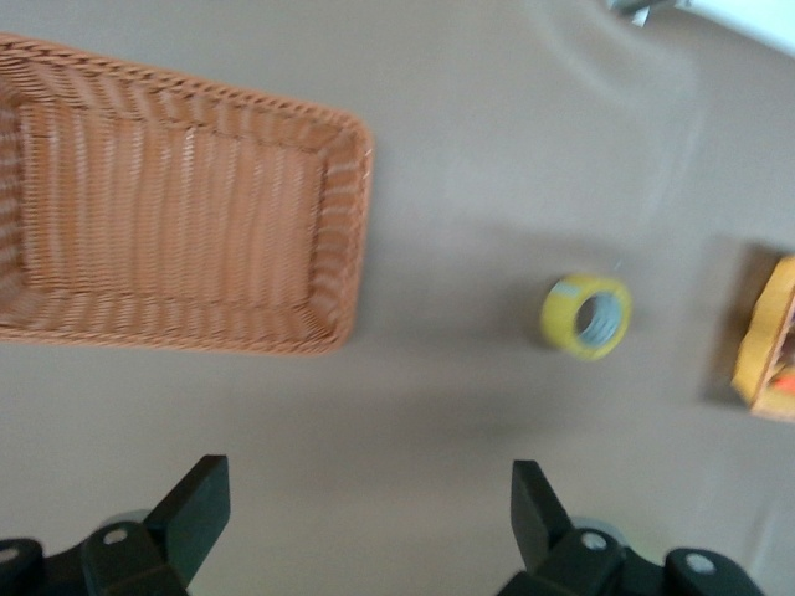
From the middle of the image, which direction, right or left, should a sideways sweep go so that it meets the tape on its way to the border?
right
Would a small pan to the right move the tape closer to the edge of the picture?
no
Suppose a camera move to centre the brown woven basket at [183, 211] is too large. Which side of centre will the brown woven basket at [183, 211] end up on, right or left?
right
